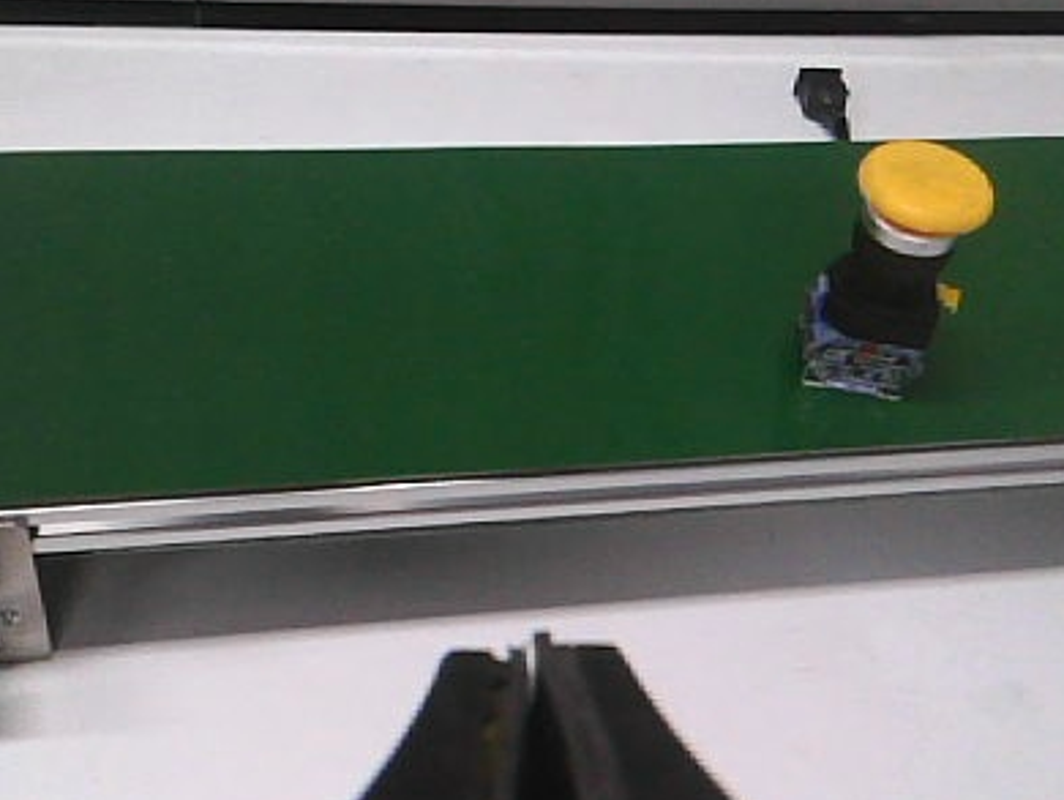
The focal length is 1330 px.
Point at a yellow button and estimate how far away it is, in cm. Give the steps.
Position in the image: (923, 187)
Edges: (863, 189), (991, 189)
Size in pixels = 991 - 863 = 128 px
True size ≈ 3.7 cm
Distance = focal length · true size / size in pixels = 1330 · 3.7 / 128 = 38.4 cm
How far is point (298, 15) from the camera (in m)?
0.63
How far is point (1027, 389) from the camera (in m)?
0.42
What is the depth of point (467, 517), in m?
0.39
